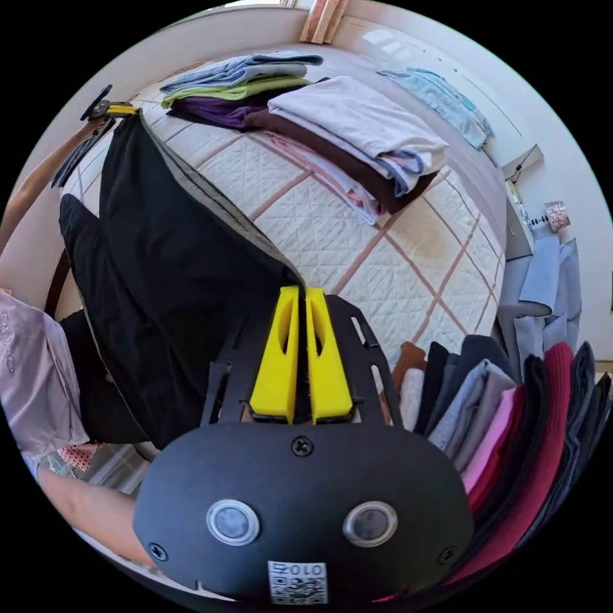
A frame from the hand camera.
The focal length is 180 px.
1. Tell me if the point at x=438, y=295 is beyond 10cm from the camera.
yes
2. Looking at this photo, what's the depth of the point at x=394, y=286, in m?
approx. 0.327m
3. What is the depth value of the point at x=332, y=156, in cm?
approx. 22.0cm
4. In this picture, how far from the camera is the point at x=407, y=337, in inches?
approx. 12.9in
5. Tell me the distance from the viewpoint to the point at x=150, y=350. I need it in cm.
approx. 21.7cm
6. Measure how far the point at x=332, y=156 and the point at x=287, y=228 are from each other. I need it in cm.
approx. 14.9cm
